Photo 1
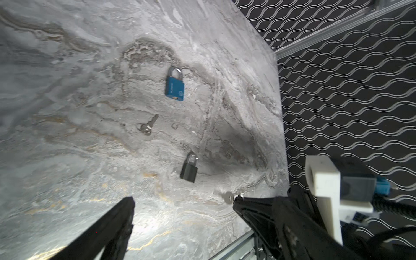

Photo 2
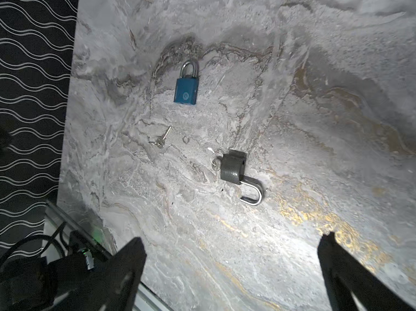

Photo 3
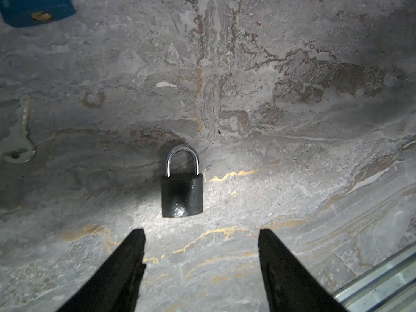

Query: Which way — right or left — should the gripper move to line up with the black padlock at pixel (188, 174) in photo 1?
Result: left
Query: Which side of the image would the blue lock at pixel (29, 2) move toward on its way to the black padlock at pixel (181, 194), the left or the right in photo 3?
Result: right
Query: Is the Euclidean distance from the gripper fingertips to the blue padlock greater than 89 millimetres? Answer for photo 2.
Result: Yes
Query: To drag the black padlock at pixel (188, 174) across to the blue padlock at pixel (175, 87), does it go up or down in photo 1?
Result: up
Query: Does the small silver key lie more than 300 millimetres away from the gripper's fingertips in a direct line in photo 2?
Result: No
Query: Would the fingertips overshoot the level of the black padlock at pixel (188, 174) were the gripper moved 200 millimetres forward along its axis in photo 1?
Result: Yes
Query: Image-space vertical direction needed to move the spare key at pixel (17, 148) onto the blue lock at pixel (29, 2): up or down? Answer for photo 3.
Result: up
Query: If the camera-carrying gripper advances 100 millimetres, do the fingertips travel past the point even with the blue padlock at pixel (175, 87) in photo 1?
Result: No
